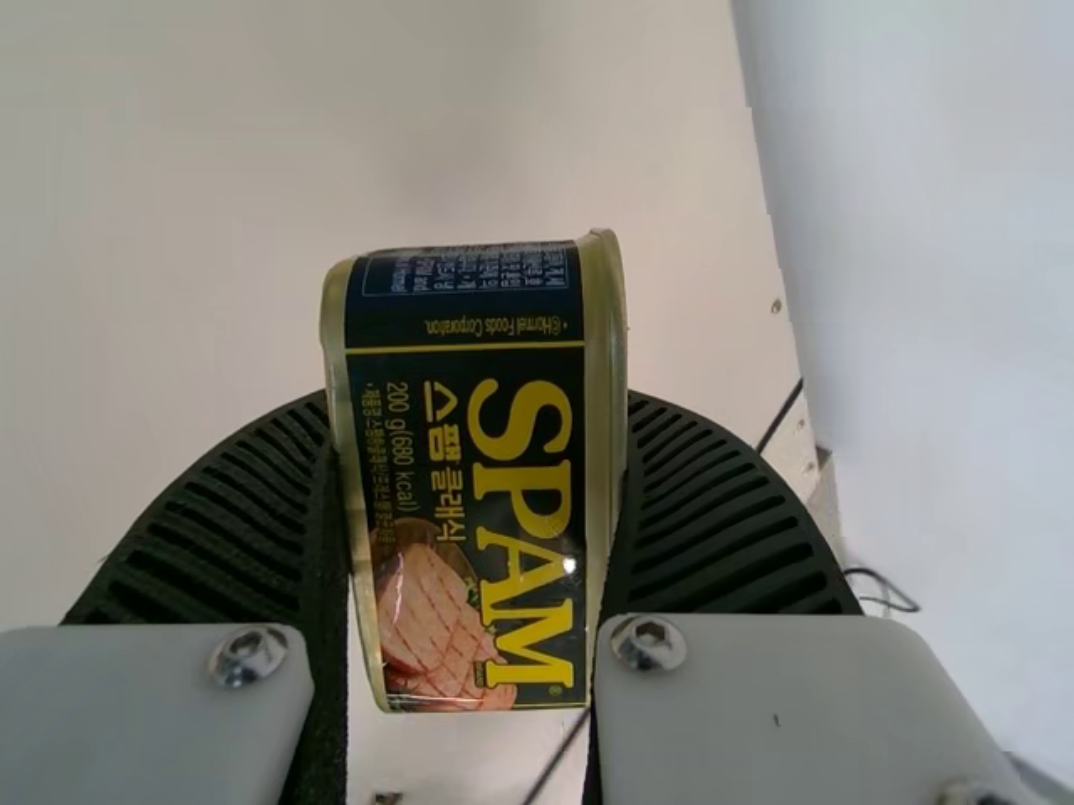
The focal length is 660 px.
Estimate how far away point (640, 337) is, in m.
0.494
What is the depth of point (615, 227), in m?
0.421
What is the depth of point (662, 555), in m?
0.089
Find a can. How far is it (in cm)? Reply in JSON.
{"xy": [475, 359], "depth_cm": 10.5}
